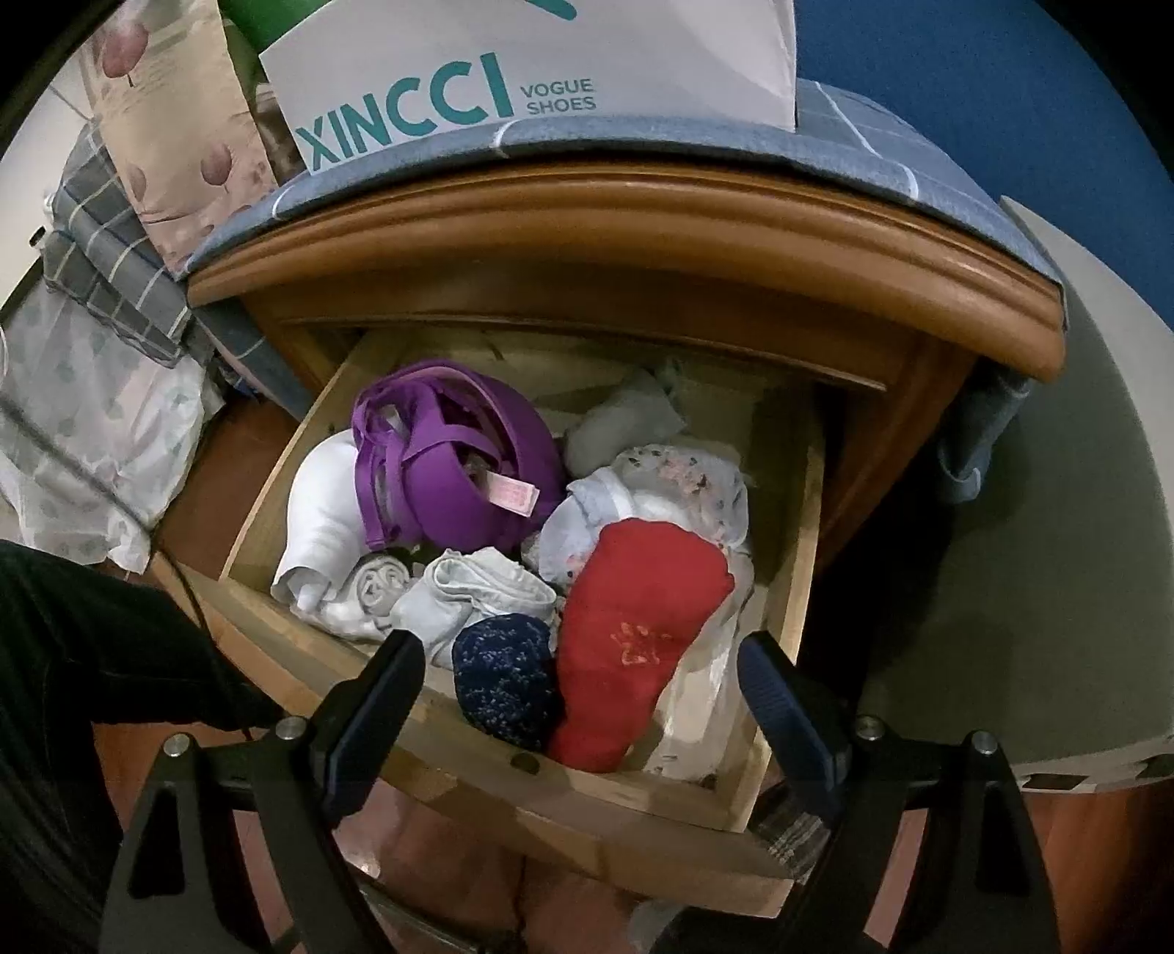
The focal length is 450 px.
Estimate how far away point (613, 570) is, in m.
0.200
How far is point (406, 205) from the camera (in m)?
0.127
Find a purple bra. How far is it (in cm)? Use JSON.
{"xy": [447, 458], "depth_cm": 21.8}
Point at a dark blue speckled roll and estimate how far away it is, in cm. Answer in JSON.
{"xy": [505, 679], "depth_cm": 18.1}
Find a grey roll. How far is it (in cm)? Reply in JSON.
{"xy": [623, 430], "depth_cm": 24.5}
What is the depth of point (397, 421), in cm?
25.0
